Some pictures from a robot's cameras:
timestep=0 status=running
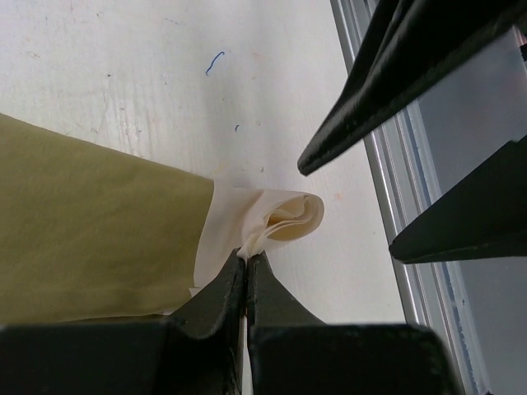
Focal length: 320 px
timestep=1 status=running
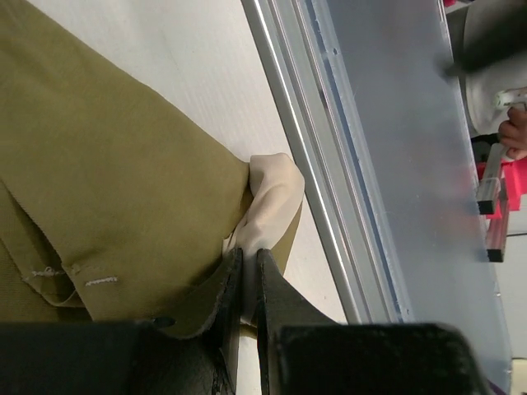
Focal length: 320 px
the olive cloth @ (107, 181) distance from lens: 11.2 centimetres
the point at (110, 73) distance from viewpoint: 11.8 centimetres
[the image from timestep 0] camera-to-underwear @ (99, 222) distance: 13.7 centimetres
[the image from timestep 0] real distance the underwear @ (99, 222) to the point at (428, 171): 30.2 centimetres
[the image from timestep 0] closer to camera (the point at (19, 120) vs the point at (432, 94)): The point at (19, 120)
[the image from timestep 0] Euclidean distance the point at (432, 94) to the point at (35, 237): 38.9 centimetres
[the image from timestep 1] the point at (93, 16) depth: 12.1 centimetres
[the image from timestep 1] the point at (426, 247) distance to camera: 37.1 centimetres
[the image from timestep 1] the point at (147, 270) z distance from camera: 11.9 centimetres
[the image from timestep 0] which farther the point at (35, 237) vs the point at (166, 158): The point at (166, 158)
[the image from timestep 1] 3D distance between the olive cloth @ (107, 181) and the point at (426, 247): 35.9 centimetres
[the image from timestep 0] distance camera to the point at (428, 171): 32.3 centimetres
